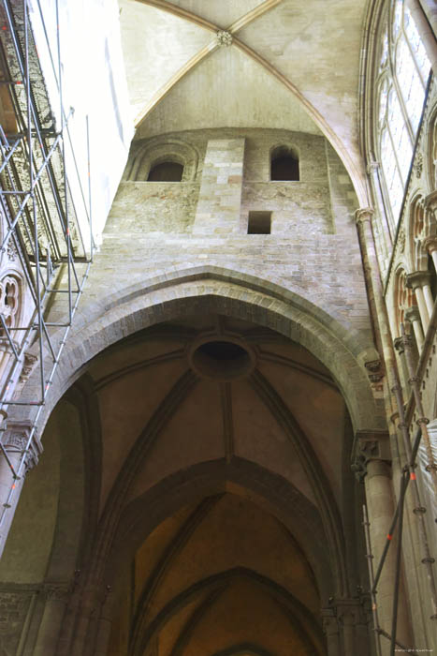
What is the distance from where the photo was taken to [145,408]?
1305 cm

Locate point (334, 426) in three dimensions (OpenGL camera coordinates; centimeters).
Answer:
(224, -190, -1255)

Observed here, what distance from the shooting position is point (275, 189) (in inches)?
462

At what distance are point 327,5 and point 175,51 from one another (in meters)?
3.04

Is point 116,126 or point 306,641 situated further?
point 306,641

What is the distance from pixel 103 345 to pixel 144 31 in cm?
711

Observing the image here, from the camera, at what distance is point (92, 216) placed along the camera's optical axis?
991 centimetres

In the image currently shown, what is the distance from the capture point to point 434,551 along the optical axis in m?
5.54

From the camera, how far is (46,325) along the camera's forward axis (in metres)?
8.46

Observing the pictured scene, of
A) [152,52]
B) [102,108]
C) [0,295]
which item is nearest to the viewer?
[0,295]

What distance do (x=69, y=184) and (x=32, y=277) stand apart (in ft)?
5.00

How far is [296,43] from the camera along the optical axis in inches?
493

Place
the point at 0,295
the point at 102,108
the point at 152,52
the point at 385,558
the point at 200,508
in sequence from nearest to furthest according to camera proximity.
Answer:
1. the point at 385,558
2. the point at 0,295
3. the point at 102,108
4. the point at 152,52
5. the point at 200,508

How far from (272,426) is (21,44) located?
8656 millimetres

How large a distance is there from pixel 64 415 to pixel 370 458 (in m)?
6.42

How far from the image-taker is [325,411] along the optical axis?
12.6 meters

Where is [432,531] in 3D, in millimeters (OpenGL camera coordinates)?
(1853, -1760, -5629)

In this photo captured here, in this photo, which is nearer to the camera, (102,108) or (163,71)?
(102,108)

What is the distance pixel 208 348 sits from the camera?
1312 centimetres

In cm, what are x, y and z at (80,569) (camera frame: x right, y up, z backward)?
(-238, -416, -1125)

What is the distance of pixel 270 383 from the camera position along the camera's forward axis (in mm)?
12961

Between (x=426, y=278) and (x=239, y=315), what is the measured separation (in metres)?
3.20
